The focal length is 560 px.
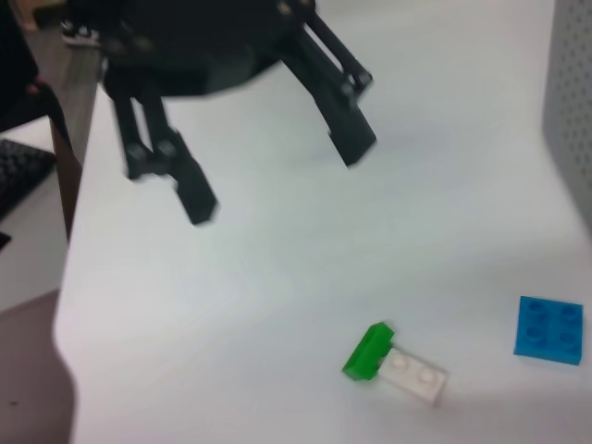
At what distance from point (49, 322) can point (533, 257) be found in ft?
1.910

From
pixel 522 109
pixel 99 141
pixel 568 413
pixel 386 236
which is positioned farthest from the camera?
pixel 99 141

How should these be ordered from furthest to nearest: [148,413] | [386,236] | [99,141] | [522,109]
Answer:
[99,141] → [522,109] → [386,236] → [148,413]

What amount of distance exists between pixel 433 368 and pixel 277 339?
3.51 inches

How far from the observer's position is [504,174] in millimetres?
374

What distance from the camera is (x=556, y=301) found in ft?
0.979

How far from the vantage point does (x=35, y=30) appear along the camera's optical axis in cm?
221.4

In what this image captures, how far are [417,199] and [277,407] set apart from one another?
16.3cm

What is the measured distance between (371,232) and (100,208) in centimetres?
20.7

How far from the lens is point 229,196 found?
40.9 centimetres

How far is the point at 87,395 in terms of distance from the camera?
0.328 metres

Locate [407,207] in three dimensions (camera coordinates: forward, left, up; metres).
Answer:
(0.371, -0.070, 0.012)

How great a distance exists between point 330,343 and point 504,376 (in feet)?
0.304

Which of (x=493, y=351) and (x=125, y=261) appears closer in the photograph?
(x=493, y=351)

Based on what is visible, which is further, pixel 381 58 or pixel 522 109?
pixel 381 58

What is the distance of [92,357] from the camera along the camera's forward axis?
1.127 ft

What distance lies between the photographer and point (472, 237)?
34.7cm

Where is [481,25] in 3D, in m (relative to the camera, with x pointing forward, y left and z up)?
(0.483, -0.154, 0.171)

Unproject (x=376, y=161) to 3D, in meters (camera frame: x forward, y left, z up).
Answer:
(0.404, -0.054, 0.046)

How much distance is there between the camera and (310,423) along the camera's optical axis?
29.1 centimetres

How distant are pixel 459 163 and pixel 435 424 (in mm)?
183

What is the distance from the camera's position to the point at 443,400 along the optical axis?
28.6 centimetres

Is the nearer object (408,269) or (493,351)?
(493,351)
